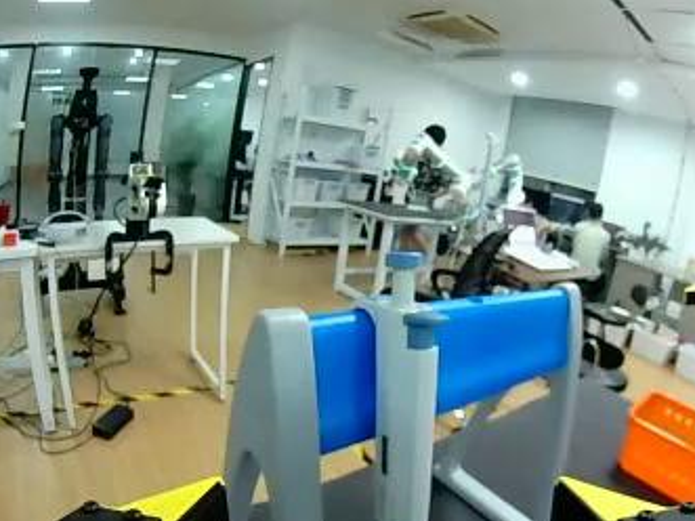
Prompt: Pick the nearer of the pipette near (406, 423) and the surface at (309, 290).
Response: The pipette near (406, 423)

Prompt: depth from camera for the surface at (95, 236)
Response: Approximately 1.47m

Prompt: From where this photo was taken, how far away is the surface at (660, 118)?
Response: Approximately 4.25m

